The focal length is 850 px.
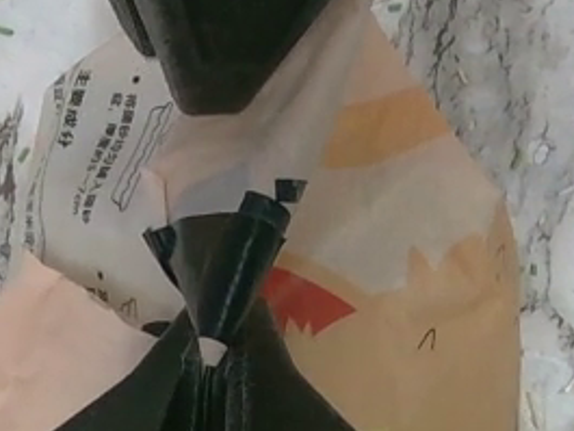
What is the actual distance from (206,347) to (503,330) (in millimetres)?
80

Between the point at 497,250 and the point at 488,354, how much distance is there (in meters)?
0.02

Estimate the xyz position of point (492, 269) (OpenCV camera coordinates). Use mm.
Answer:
(40, 11, 167)

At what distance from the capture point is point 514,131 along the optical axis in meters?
0.26

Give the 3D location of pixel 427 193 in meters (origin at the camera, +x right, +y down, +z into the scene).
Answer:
(0.026, -0.004, 0.158)

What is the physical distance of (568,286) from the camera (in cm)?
25.7

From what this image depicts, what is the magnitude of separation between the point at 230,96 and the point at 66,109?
7.1cm

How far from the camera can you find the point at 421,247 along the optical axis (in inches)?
6.19

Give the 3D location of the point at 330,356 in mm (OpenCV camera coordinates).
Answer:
(7, 25, 149)

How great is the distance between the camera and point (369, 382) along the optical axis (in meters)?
0.15

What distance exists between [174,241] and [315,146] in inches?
0.97

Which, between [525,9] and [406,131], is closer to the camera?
[406,131]

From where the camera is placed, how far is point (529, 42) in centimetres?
25.9

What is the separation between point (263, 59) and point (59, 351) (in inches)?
3.03

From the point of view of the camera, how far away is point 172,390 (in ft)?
0.32

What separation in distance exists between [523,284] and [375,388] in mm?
117

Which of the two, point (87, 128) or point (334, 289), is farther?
point (87, 128)

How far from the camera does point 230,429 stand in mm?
89

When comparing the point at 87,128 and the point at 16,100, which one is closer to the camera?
the point at 87,128

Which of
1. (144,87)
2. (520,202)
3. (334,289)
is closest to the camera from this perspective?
(334,289)

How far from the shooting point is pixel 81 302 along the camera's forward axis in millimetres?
162

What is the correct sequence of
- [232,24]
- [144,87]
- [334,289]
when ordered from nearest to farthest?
[232,24], [334,289], [144,87]

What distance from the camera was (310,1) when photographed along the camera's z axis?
0.11 meters
